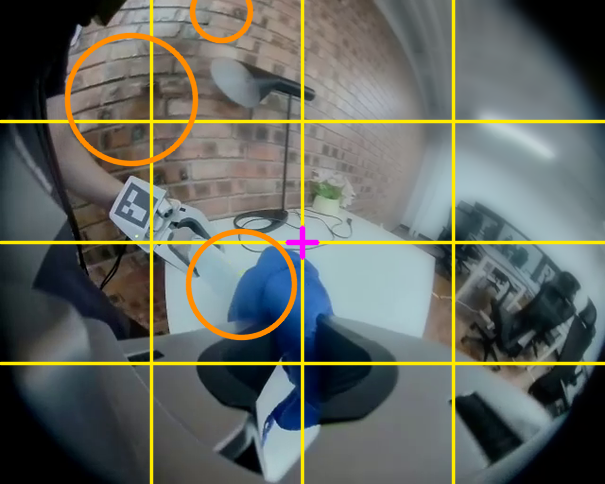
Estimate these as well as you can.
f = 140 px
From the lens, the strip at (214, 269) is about 221 millimeters away.
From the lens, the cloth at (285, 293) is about 94 millimeters away.
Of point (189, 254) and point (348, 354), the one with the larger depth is point (189, 254).
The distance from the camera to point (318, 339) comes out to 88 millimeters.
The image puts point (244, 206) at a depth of 499 millimeters.
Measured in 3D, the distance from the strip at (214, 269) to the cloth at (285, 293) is 189 millimeters.
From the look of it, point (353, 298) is 268 millimeters from the camera.
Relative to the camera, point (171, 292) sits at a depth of 194 millimeters.
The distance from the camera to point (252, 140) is 396 millimeters.
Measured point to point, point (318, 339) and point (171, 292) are 266 millimeters apart.
